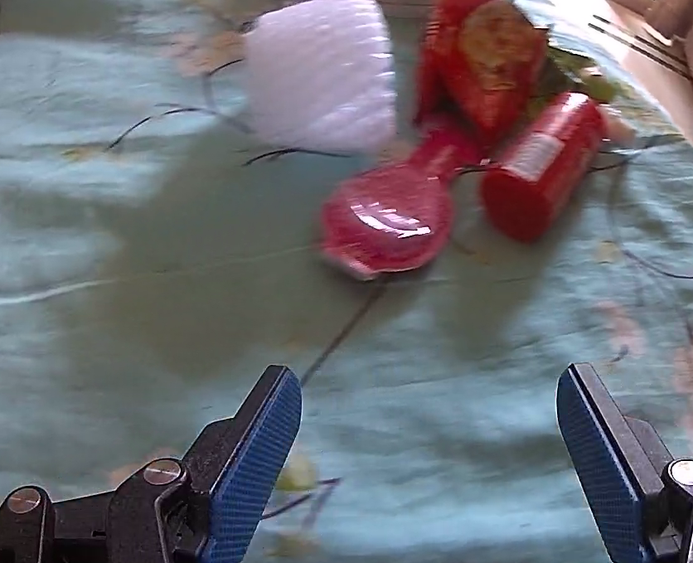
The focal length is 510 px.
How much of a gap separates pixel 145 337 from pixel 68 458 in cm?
4.8

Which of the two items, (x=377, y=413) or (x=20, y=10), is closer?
(x=377, y=413)

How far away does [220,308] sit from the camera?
0.553ft

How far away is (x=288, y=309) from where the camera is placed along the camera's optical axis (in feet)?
0.563

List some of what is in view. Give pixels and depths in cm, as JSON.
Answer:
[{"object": "pale green floral cloth", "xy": [35, 238], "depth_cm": 17.3}, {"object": "crumpled red snack bag", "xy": [487, 64], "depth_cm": 22.5}]

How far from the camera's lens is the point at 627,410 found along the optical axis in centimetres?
15.9

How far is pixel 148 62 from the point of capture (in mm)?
242

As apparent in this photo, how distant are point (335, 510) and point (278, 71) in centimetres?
15.1

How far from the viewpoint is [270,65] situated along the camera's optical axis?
0.181 m

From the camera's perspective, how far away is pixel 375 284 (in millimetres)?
181

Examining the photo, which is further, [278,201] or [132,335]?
[278,201]

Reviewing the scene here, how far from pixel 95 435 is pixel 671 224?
26.2cm

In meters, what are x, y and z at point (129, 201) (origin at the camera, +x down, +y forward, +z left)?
(-0.030, 0.189, 0.087)

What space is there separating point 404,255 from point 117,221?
11.0cm

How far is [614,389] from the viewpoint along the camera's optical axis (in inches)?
6.48

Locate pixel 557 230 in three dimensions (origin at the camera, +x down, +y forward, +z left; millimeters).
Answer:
(-21, 208, -91)

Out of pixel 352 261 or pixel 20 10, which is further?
pixel 20 10

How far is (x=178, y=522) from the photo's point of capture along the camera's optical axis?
75mm
